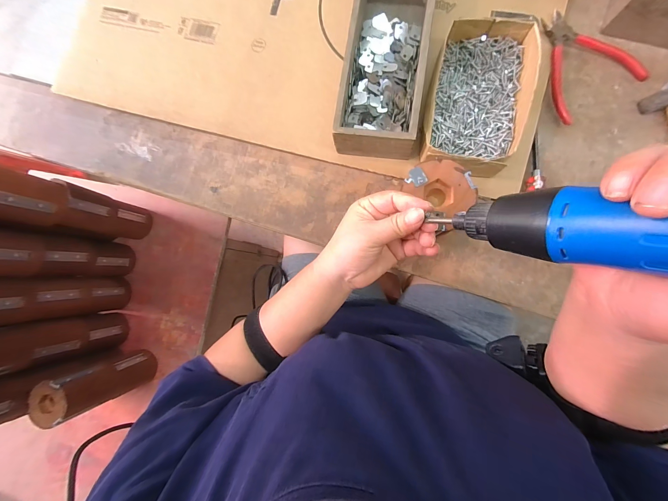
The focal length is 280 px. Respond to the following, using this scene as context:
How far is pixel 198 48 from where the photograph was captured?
44.1cm

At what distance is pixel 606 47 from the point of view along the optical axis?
1.235ft

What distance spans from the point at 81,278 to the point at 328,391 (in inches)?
25.13

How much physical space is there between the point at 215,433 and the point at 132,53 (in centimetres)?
55.4

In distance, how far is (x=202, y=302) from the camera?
0.668 metres

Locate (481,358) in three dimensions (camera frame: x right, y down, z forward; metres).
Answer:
(0.129, 0.095, 0.247)

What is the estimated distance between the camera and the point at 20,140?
1.562 ft

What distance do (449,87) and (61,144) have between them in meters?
0.610

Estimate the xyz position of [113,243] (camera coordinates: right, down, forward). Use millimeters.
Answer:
(-545, -17, 701)

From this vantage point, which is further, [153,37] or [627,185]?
[153,37]

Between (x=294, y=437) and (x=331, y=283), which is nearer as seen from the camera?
(x=294, y=437)

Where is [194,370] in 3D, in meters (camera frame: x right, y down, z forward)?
(-0.136, 0.117, 0.275)

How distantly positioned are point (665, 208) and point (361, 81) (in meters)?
0.358

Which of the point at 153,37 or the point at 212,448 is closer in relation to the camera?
the point at 212,448

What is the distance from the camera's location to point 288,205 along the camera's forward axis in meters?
0.421

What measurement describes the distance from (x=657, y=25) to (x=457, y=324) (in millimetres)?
459

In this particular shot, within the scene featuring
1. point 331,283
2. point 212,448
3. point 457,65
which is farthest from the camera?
point 457,65

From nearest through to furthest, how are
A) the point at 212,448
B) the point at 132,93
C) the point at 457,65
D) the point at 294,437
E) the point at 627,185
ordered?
the point at 627,185
the point at 294,437
the point at 212,448
the point at 457,65
the point at 132,93

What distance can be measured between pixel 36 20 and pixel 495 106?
75.1cm

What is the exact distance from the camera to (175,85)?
0.438m

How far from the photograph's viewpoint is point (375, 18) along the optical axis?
0.402 metres

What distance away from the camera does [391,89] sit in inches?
14.57

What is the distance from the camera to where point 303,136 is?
1.363ft
